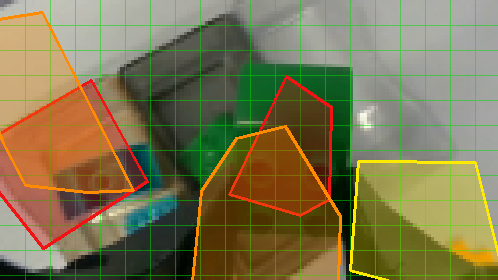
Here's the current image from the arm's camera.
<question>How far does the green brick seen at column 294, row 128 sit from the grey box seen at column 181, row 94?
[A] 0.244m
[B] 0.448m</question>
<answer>[A] 0.244m</answer>
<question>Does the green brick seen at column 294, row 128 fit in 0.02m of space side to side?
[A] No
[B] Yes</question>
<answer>[A] No</answer>
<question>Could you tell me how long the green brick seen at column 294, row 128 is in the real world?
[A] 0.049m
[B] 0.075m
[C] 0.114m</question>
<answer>[A] 0.049m</answer>
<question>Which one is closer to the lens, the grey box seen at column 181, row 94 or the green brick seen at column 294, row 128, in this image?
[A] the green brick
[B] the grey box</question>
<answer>[A] the green brick</answer>
